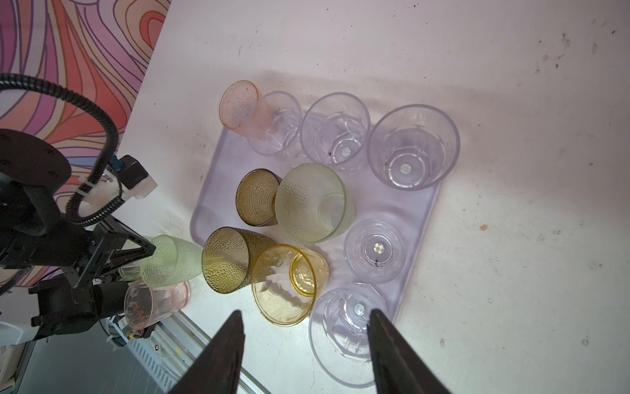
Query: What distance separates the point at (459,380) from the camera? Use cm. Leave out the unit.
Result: 24.7
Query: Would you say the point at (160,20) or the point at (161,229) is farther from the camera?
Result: point at (160,20)
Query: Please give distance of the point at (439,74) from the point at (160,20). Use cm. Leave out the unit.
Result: 74.7
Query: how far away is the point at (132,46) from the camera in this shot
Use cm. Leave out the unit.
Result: 59.6
